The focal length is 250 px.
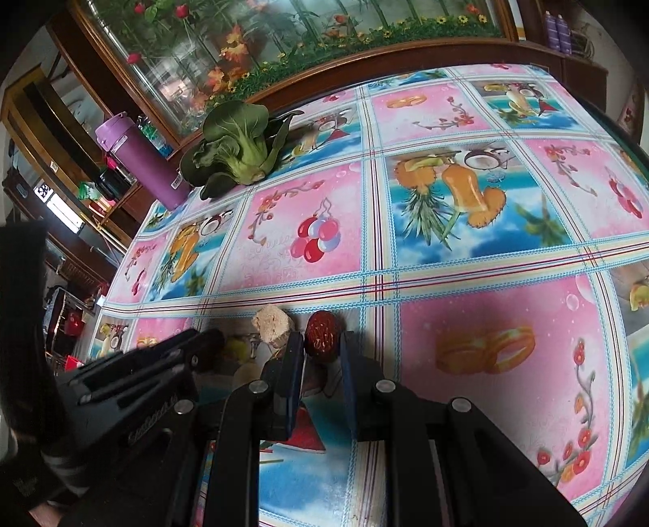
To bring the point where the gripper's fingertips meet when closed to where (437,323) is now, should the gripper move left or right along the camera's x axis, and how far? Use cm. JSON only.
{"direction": "right", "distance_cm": 5.7}

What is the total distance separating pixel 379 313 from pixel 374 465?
0.260ft

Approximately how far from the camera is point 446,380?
0.098 m

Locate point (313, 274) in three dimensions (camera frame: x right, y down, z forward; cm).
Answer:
(-0.5, 0.0, 16.4)

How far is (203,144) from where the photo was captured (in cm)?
22.5

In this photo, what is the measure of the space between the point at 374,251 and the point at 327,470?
129 millimetres

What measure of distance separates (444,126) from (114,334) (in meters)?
0.483

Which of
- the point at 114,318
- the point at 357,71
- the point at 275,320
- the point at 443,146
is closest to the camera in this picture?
the point at 275,320

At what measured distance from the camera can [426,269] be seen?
0.132 metres

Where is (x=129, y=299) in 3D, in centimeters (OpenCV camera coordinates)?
(-28.2, 3.7, 28.5)

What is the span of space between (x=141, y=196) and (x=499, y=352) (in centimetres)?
164.2

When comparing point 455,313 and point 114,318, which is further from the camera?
point 114,318

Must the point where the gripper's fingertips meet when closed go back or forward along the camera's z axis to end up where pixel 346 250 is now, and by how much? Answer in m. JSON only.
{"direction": "forward", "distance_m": 0.035}

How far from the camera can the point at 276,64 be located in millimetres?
812

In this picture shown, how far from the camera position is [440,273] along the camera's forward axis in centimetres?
12.7

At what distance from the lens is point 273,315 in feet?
0.462

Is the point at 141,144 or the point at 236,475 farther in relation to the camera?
the point at 141,144

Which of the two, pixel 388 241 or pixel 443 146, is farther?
pixel 443 146

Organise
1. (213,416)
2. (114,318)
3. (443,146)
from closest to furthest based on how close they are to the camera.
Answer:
(213,416) → (443,146) → (114,318)

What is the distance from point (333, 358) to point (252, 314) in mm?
72

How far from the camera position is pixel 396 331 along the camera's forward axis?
12.1 centimetres

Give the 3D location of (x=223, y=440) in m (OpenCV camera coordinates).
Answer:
(-0.026, 0.045, 0.053)

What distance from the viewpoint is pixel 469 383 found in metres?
0.092

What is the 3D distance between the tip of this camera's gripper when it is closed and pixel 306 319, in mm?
23

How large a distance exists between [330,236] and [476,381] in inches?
5.19

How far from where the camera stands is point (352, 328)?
133 millimetres

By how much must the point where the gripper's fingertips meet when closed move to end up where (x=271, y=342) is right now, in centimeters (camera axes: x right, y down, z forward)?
(-2.9, 0.2, 0.6)
